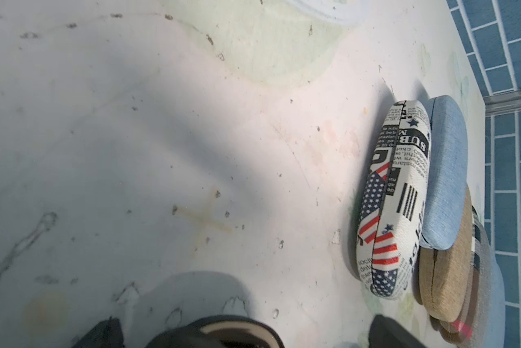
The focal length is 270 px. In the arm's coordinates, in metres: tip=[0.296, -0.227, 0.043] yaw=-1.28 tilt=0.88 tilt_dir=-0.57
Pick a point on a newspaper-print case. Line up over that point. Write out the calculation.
Newspaper-print case: pixel (391, 199)
Spot straight below the gripper: (194, 295)
Gap right in the picture: about 0.143 m
Gap up in the picture: about 0.034 m
Picture right, in the arm's axes = (cos(yaw), sin(yaw)) = (cos(-1.28), sin(-1.28)) = (0.287, -0.958)
Picture up, in the arm's axes = (-sin(yaw), cos(yaw)) = (0.958, 0.287)
Move = gap right * picture right + gap up * picture up = 0.143 * (0.287, -0.958) + 0.034 * (0.958, 0.287) = (0.074, -0.127) m
Target = tip + move = (0.296, -0.227) + (0.074, -0.127) = (0.370, -0.354) m
Length of the move = sqrt(0.074^2 + (-0.127)^2) = 0.147 m
Lined up before moving (within 0.02 m)? 0.147 >= 0.02, so no
